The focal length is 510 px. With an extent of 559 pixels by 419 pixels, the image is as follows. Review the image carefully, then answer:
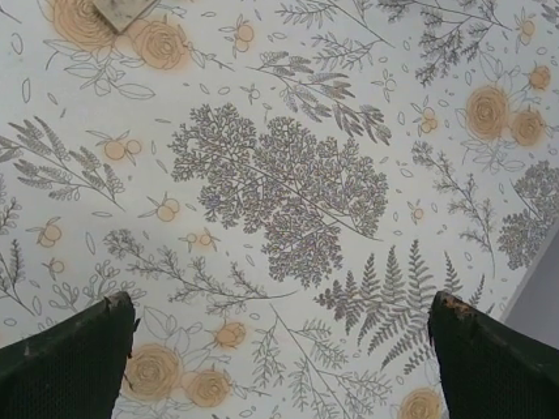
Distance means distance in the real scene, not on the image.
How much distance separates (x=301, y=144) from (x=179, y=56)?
0.093m

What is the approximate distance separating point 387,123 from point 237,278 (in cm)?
14.9

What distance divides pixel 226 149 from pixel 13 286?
149mm

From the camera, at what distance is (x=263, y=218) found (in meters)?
0.338

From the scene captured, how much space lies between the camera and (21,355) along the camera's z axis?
0.095 metres

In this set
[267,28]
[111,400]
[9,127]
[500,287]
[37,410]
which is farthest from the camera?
[500,287]

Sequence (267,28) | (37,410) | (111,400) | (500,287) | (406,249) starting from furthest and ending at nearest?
(500,287) > (406,249) > (267,28) > (111,400) > (37,410)

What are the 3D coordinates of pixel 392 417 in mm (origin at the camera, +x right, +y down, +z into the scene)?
(88, 162, 391)

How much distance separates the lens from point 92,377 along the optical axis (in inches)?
4.56

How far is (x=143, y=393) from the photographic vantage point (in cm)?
32.6

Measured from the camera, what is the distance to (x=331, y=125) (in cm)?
34.6

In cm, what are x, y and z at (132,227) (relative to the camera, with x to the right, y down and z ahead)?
(-8.9, 1.1, 31.2)

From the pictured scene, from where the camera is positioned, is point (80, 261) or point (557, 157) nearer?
point (80, 261)

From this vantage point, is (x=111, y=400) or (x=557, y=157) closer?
(x=111, y=400)

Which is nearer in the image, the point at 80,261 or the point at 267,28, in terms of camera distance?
the point at 80,261

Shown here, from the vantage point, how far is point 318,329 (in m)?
0.361

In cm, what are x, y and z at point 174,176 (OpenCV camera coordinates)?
(-6.4, -2.0, 31.7)

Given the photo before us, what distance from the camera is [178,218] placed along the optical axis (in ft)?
1.051

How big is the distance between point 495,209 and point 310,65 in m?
0.186

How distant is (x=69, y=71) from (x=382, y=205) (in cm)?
21.8

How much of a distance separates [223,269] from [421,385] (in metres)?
0.189

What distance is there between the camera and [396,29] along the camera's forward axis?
353 millimetres

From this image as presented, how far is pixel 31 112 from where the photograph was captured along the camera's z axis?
28.8cm
